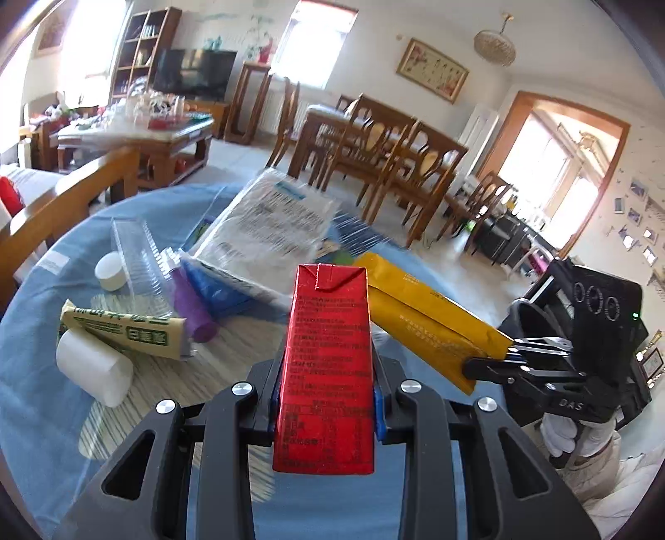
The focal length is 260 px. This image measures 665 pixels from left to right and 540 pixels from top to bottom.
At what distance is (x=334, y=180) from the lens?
2.932 meters

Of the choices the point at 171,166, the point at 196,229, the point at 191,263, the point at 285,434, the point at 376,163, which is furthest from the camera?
the point at 376,163

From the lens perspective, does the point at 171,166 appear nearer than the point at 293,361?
No

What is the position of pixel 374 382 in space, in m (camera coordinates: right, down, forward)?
(0.016, 0.035, 0.079)

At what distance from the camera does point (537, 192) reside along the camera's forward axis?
10.750ft

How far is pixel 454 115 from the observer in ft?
9.863

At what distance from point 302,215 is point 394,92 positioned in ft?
12.768

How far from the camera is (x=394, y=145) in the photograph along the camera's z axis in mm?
1796

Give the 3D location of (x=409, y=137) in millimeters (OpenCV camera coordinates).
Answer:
(629, -1077, 1668)

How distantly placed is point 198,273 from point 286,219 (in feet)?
0.352

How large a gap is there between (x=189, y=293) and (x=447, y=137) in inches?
78.87

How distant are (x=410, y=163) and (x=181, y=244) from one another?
7.248 feet

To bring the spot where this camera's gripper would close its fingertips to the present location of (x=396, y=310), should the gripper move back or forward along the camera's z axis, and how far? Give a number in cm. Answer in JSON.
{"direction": "forward", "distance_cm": 5.2}

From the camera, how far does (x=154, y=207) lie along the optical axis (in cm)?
29.1

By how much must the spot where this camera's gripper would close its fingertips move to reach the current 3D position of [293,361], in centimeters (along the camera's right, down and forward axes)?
(-1.0, -0.8, -5.0)

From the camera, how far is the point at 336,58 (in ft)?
8.723

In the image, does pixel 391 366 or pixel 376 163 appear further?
pixel 376 163

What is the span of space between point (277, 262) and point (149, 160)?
6.337 feet

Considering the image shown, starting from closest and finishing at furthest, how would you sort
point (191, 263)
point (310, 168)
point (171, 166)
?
point (191, 263) → point (171, 166) → point (310, 168)

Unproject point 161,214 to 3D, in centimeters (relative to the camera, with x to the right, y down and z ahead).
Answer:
(-22.2, -8.6, 28.7)

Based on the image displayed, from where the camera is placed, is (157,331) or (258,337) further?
(258,337)

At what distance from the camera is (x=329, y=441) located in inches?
2.54

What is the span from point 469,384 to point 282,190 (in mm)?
271

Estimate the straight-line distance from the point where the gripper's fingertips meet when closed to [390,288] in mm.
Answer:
80

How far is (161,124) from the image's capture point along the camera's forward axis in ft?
4.582

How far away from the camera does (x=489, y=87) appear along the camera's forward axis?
8.379ft

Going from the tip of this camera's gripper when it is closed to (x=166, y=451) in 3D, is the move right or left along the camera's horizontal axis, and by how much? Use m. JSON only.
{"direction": "left", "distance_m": 0.040}
